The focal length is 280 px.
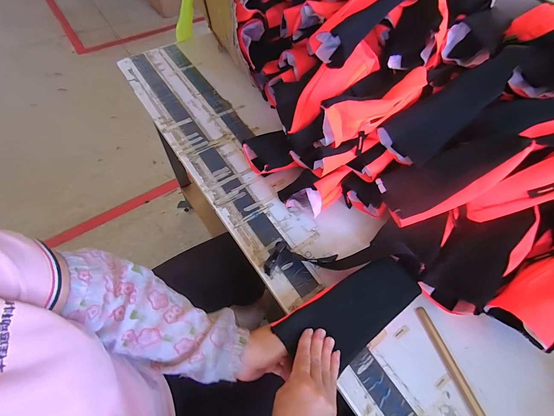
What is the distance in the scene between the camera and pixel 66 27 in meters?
1.927

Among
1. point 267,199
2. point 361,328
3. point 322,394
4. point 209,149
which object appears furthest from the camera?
point 209,149

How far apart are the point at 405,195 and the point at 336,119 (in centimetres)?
18.2

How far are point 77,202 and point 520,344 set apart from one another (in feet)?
5.312

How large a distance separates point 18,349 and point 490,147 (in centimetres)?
62.6

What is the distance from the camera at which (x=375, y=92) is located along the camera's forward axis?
0.481m

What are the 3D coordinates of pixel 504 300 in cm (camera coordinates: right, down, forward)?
(35.0, 14.1, 42.3)

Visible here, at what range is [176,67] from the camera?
0.735m

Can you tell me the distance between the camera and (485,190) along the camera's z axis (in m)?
0.438

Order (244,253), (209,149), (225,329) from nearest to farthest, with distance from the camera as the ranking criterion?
(225,329), (244,253), (209,149)

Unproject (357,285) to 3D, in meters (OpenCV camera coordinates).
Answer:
(0.128, 0.124, 0.439)

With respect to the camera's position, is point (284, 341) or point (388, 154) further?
point (388, 154)

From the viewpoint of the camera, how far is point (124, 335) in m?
0.329

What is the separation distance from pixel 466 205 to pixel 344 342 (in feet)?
0.992

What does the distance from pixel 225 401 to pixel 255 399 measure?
0.043 m

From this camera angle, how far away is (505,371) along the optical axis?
0.420 m

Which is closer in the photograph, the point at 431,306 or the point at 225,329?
the point at 225,329

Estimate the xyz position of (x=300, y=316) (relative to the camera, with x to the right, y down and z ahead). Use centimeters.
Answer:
(3.5, 16.3, 41.4)

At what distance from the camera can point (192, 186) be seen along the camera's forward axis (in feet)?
3.969

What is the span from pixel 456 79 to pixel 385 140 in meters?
0.162

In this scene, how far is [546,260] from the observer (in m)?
0.439

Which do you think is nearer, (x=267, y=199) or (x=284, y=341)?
(x=284, y=341)

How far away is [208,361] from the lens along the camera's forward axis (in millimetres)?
351
